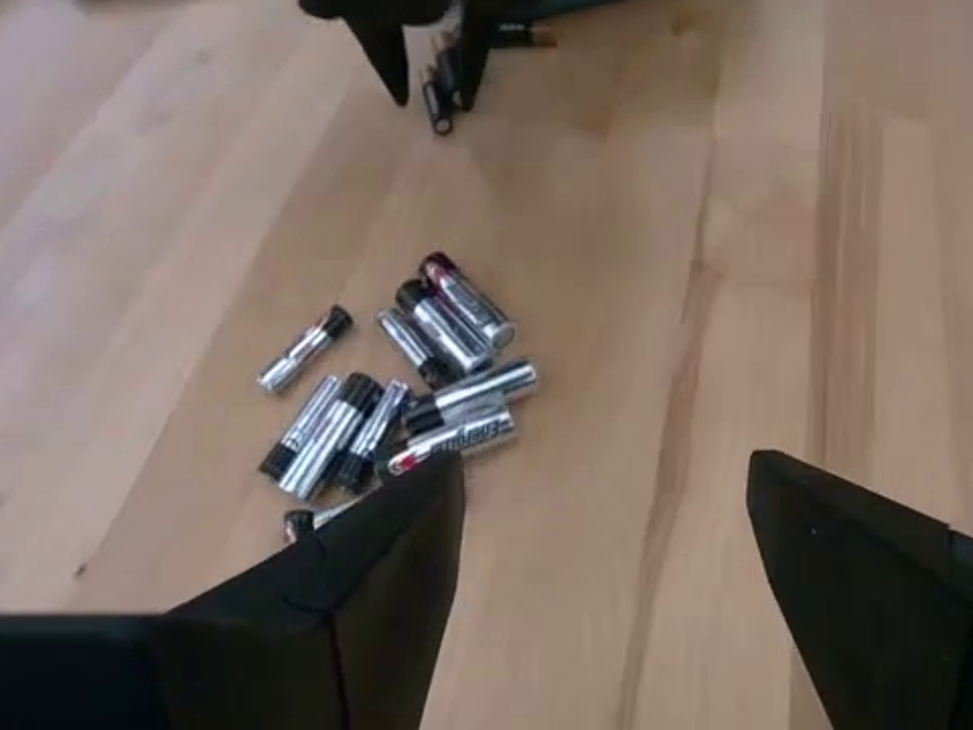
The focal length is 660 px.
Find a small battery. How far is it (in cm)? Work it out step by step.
Pixel: (327, 331)
Opposite edges: (264, 388), (346, 311)
Apparent size = √((346 - 264)² + (388 - 311)²) = 112 px
Physical size ≈ 4.3 cm
Distance = focal length · physical size / apparent size = 660 · 4.3 / 112 = 25.3 cm
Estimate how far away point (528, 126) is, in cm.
31.8
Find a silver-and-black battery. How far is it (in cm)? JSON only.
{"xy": [467, 351], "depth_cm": 24.4}
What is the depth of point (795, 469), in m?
0.095
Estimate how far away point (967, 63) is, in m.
0.312
